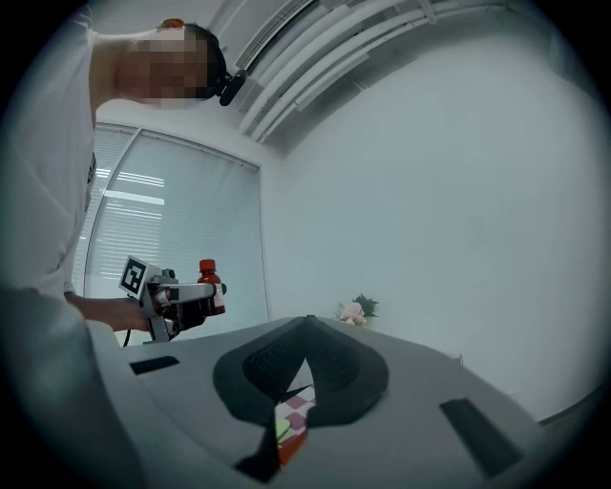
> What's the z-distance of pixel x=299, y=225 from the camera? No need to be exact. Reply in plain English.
Pixel x=299, y=225 appears at a camera distance of 117cm.
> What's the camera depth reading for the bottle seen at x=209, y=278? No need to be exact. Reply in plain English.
The estimated depth of the bottle seen at x=209, y=278 from the camera is 23cm.
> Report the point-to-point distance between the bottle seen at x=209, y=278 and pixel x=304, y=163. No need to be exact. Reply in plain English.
The real-world distance between the bottle seen at x=209, y=278 and pixel x=304, y=163 is approximately 128cm.
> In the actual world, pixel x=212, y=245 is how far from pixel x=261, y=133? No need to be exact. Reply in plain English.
The vector from pixel x=212, y=245 to pixel x=261, y=133 has a length of 120cm.
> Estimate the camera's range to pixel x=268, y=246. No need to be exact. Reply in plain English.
In this image, the depth of pixel x=268, y=246 is roughly 107cm.
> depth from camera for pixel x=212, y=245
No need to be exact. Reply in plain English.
Pixel x=212, y=245 sits 80cm from the camera.
